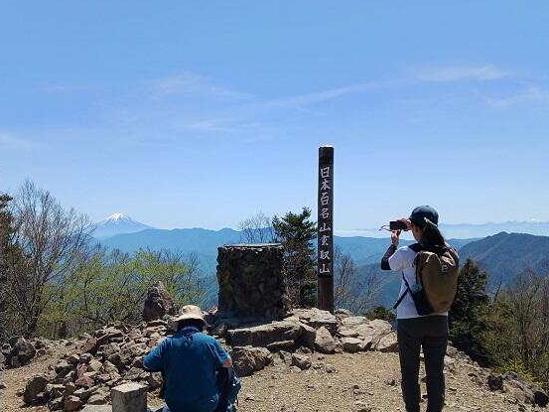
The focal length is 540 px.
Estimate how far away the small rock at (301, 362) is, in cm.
864.1
